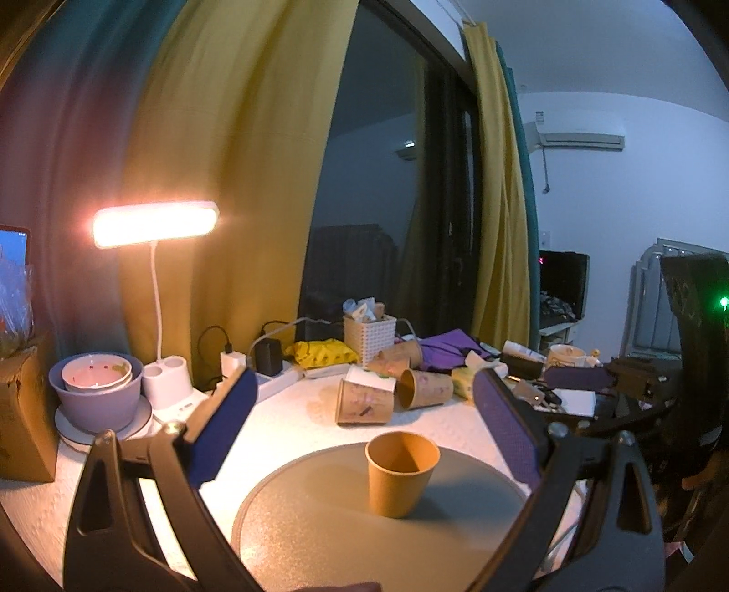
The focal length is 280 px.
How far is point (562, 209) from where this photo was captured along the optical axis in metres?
1.681

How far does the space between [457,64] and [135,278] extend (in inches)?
68.09

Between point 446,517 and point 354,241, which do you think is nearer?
point 446,517

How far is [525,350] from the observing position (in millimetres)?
594

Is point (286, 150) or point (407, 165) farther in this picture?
point (407, 165)

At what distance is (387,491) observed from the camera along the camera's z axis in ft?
0.676

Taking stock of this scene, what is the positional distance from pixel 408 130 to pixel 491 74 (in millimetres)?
644

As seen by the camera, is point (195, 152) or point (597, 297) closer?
point (195, 152)

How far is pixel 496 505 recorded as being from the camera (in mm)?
216

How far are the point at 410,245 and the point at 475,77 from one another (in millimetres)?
1003

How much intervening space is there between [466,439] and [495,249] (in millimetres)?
985

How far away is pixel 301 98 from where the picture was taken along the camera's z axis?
1.416 feet

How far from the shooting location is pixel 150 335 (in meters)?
0.347

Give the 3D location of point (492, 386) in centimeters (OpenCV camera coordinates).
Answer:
(4.9, 3.5, 9.3)

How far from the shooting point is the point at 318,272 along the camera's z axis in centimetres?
83.6

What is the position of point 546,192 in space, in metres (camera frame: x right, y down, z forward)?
(1.451, -0.807, 1.757)

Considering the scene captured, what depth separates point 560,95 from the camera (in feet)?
4.834

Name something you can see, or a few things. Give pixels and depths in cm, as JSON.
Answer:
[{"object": "plain brown paper cup", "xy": [400, 474], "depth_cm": 19.6}, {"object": "round grey mat", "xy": [320, 523], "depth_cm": 20.3}]
